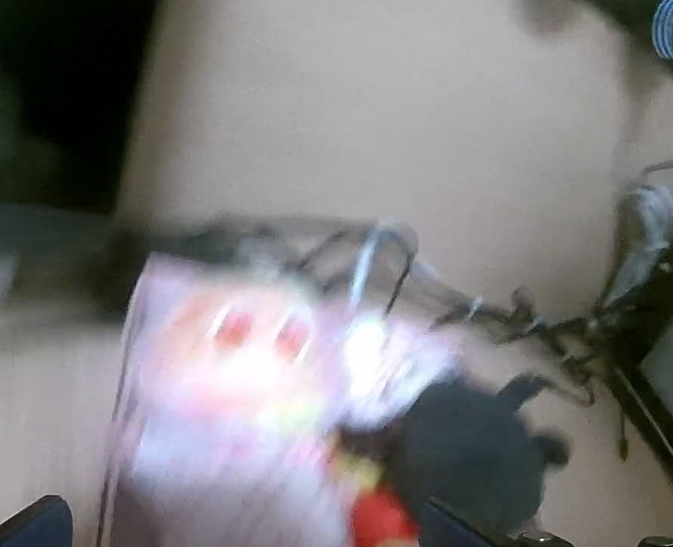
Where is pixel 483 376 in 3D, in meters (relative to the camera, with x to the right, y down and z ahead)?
(0.131, 0.086, 0.484)

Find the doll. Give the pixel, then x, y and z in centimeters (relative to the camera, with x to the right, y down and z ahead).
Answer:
(242, 350), at (-3.8, 3.1, 22.5)

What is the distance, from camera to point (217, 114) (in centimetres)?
31.7

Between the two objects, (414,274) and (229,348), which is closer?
(229,348)

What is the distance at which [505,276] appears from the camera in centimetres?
47.7

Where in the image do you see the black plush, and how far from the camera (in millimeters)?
[469,448], 242 millimeters

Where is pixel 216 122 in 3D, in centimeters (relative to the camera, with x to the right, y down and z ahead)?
(-6.7, -9.0, 32.0)

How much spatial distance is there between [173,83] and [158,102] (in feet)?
0.05

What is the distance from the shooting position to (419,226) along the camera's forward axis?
41.5cm

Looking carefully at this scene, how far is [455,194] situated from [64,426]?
30.4 centimetres

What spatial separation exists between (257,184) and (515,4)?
8.23 inches

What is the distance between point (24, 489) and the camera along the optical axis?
239mm

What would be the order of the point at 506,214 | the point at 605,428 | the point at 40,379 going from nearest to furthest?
the point at 40,379 < the point at 506,214 < the point at 605,428

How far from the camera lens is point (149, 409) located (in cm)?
20.7

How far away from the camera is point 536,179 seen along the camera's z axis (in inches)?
16.62

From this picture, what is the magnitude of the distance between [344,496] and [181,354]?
0.285ft

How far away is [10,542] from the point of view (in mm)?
87

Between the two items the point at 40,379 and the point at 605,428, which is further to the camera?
the point at 605,428

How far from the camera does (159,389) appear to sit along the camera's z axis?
0.21m
